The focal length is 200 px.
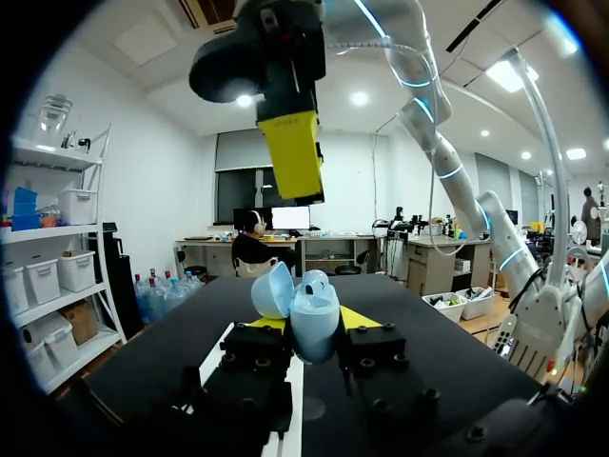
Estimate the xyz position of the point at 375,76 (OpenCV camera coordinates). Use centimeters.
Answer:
(62.9, -159.0, 151.9)

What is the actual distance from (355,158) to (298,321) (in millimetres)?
3216

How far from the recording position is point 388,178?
2.994 metres

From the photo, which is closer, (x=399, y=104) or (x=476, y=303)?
(x=476, y=303)

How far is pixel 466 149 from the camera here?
2.807 meters

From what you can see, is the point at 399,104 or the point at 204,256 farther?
the point at 204,256

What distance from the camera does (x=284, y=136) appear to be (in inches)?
3.26

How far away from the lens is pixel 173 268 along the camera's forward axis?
218.7 cm

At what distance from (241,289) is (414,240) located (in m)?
1.770

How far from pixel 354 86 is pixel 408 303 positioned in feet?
7.283

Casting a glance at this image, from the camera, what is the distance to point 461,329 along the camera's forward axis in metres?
0.294

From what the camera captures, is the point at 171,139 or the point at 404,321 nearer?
the point at 404,321

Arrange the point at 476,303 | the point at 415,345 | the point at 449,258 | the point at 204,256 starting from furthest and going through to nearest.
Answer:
the point at 204,256, the point at 449,258, the point at 476,303, the point at 415,345

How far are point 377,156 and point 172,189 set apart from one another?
312.8 cm

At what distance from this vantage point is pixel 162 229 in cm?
199.1

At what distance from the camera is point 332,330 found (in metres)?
0.084

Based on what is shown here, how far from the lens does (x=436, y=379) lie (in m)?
0.189

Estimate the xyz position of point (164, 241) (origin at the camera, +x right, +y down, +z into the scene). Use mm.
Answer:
(-1901, 113, 2031)

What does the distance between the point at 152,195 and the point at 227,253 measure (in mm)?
1410

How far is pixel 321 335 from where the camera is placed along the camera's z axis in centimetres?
8.1

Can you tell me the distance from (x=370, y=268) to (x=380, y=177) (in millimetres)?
1439

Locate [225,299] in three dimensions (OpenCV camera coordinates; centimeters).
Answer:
(-25.8, 19.5, 52.0)

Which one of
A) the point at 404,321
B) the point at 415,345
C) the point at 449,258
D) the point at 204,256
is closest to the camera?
the point at 415,345
